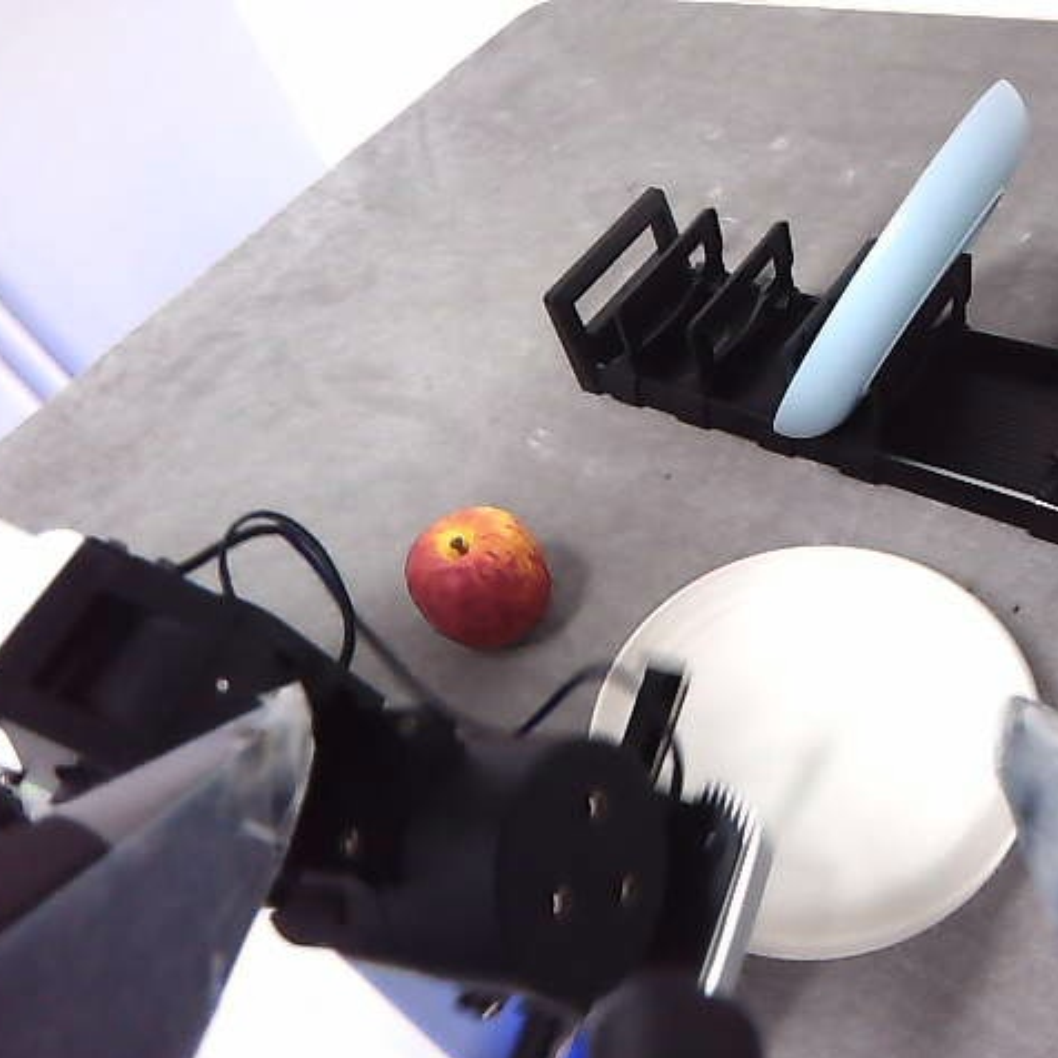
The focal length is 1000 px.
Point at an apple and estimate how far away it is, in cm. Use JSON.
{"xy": [476, 572], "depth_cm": 51.0}
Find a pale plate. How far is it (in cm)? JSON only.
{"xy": [852, 679], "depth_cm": 48.6}
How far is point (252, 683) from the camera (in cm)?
23.7
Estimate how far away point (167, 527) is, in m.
0.691
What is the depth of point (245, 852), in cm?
11.2
